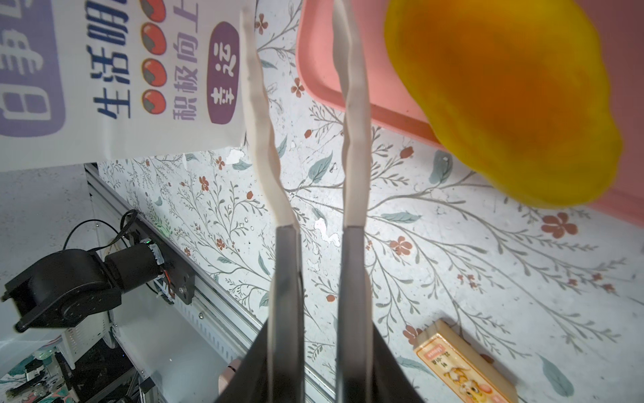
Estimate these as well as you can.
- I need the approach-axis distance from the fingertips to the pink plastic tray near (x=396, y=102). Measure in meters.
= 0.098
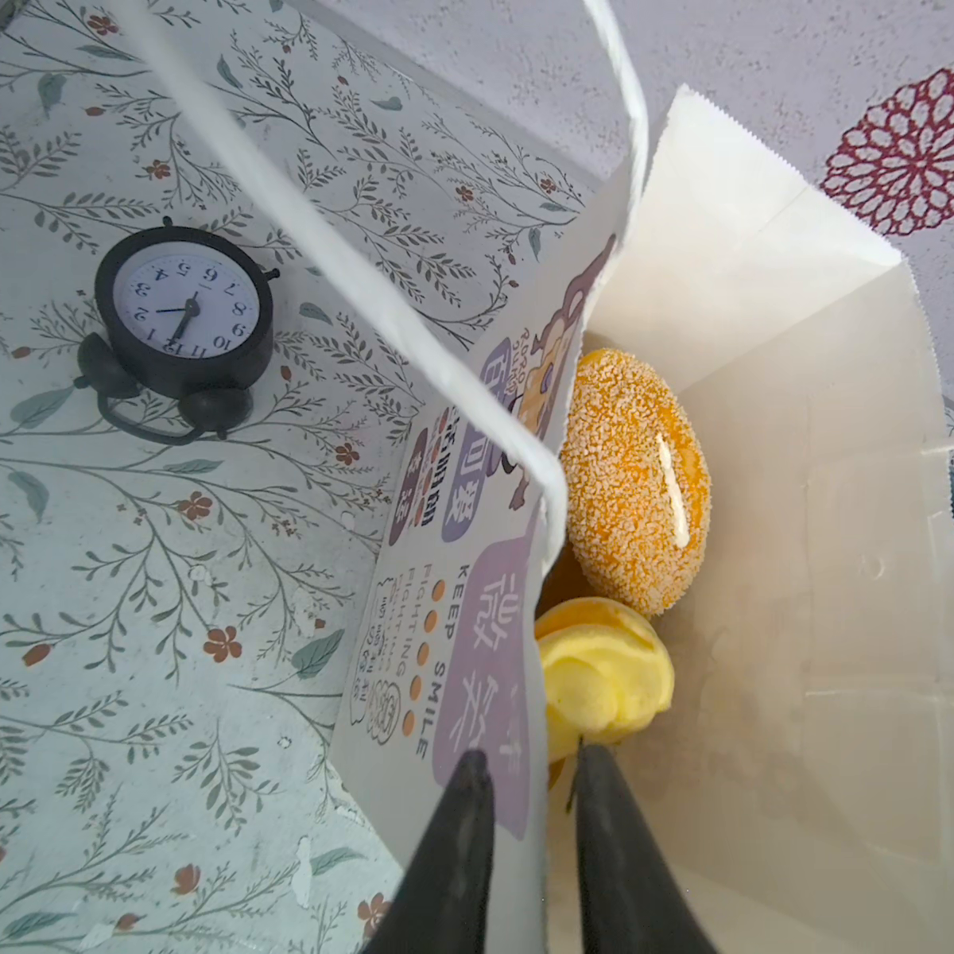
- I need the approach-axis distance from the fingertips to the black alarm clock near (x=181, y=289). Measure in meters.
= 0.265
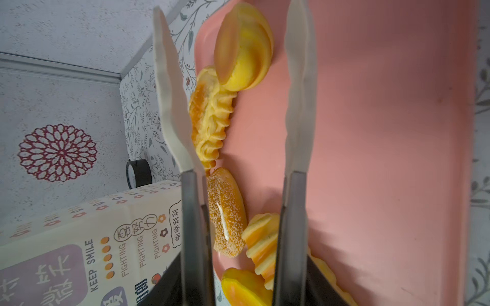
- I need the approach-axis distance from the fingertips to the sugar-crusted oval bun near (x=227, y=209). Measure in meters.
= 0.094
